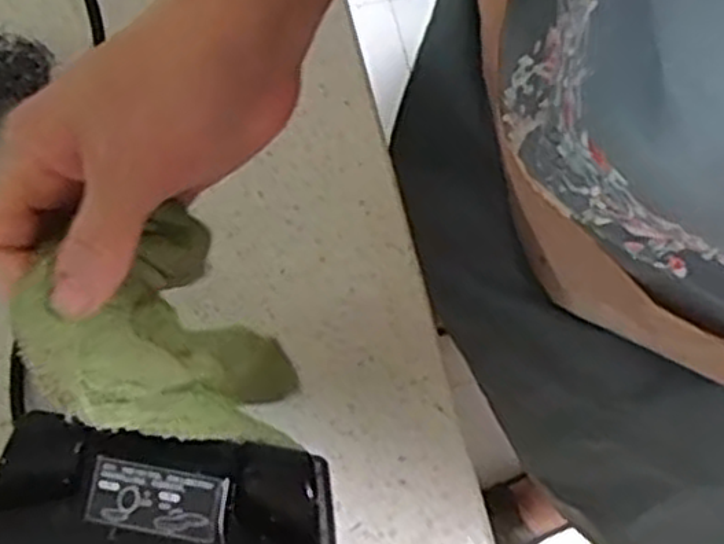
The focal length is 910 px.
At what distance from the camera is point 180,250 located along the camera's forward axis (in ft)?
1.043

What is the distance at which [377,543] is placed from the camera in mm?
438

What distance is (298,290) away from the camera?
0.466 metres

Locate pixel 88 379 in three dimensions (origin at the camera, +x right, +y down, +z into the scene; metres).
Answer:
(-0.091, 0.036, 0.297)

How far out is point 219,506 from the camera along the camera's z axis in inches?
13.84

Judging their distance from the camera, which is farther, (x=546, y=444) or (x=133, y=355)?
(x=546, y=444)

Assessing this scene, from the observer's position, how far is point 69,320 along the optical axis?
29.3cm

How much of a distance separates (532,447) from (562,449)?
30mm

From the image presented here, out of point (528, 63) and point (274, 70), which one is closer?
point (274, 70)

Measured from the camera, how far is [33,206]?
0.961 feet

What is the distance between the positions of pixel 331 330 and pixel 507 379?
0.552 ft

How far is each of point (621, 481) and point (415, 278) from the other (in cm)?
19.7

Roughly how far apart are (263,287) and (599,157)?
0.265 metres

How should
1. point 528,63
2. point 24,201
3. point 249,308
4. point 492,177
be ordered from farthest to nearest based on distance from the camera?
point 492,177 > point 249,308 > point 528,63 > point 24,201

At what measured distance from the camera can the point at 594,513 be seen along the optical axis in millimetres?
609

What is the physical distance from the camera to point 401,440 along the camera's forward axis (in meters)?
0.453

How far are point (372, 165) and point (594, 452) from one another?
225 mm

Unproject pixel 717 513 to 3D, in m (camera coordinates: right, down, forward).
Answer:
(0.195, 0.133, 0.530)

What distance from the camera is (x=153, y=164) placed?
27.1 cm

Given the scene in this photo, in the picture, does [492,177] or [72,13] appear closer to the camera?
[72,13]

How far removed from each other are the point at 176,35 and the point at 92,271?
7.9 cm

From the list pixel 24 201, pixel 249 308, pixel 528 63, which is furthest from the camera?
pixel 249 308

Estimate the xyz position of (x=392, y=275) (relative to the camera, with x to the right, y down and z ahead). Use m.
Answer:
(0.015, 0.002, 0.475)
